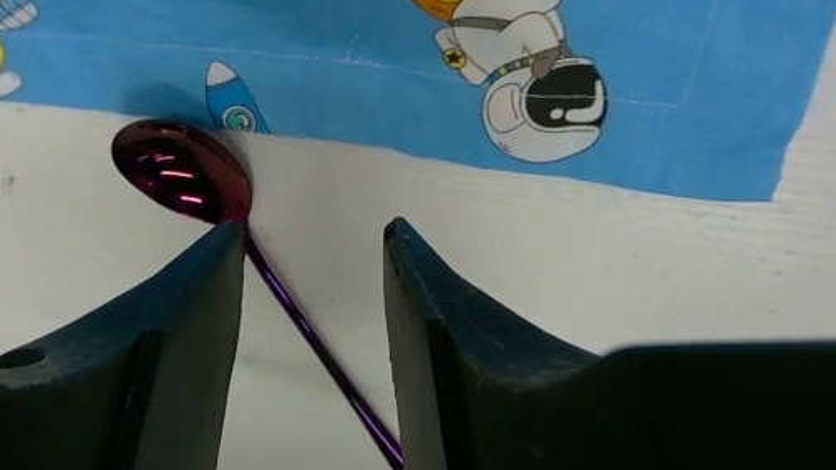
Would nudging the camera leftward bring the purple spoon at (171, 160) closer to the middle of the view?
yes
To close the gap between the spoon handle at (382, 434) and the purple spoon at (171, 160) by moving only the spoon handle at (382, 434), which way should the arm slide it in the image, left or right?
left
